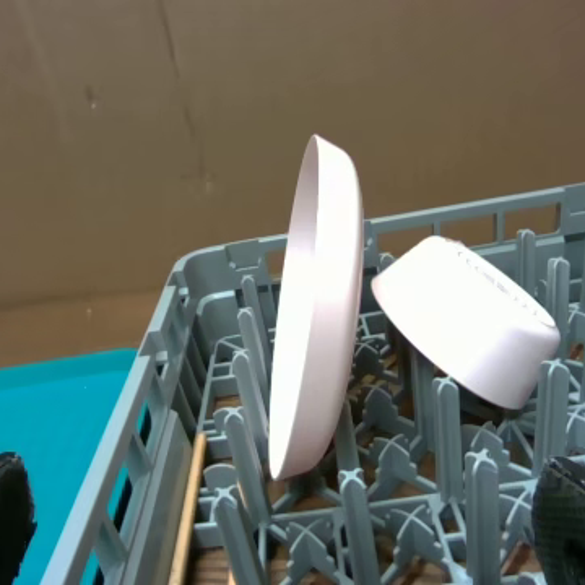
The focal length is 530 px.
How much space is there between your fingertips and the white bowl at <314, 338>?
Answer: about 11.3 cm
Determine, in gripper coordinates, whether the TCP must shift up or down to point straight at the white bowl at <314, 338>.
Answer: down
